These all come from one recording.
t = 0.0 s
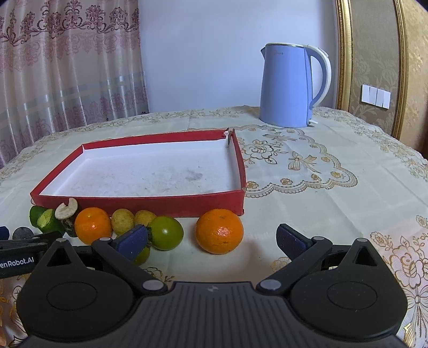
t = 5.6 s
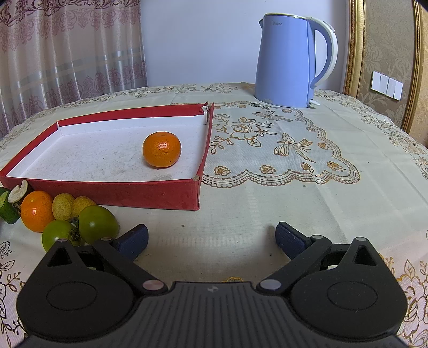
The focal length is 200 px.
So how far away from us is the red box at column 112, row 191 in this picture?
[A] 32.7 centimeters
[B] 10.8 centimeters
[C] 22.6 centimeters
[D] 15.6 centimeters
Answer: [D] 15.6 centimeters
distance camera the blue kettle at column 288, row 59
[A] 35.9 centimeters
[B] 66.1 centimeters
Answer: [A] 35.9 centimeters
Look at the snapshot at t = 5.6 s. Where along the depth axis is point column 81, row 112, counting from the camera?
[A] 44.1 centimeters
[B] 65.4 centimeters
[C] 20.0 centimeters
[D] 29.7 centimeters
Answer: [A] 44.1 centimeters
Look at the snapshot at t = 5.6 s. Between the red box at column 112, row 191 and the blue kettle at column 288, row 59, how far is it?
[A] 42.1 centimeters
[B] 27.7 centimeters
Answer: [A] 42.1 centimeters
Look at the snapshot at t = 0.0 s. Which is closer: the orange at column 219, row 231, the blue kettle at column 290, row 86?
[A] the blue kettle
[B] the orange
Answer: [B] the orange
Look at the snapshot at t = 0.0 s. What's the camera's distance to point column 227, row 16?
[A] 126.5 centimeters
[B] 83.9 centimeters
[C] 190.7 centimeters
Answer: [B] 83.9 centimeters
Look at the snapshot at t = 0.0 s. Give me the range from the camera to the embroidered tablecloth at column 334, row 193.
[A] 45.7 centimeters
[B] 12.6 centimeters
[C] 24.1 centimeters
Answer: [C] 24.1 centimeters
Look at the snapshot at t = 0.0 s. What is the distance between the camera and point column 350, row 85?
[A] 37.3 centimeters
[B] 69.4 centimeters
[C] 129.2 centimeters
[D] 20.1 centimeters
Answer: [B] 69.4 centimeters
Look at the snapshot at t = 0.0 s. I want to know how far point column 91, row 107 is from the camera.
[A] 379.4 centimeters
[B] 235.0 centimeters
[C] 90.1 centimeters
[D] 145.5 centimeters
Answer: [C] 90.1 centimeters
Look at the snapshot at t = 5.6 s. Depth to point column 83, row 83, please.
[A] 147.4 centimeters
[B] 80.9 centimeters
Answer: [B] 80.9 centimeters
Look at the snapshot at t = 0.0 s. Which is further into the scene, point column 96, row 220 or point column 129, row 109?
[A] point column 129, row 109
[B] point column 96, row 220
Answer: [A] point column 129, row 109
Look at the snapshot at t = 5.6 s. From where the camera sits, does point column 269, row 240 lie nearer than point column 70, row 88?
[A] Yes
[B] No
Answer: [A] Yes
